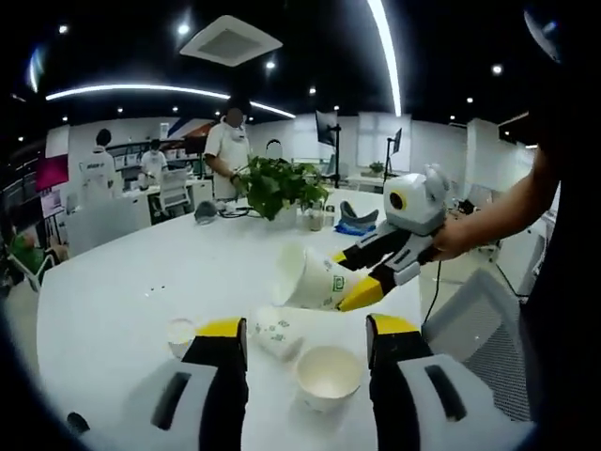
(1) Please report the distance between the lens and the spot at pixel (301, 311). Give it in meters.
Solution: The camera is 0.395 m from the spot at pixel (301, 311).
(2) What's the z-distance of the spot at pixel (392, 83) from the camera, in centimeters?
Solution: It's roughly 256.5 cm from the lens.
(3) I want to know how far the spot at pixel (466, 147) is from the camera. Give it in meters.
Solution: 3.839 m or so.
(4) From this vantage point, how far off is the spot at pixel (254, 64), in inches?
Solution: I'd say 106.0 in.
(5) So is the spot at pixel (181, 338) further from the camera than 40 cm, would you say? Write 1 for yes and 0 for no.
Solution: 0
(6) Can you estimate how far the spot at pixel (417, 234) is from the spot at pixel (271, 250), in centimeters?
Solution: About 52.3 cm.
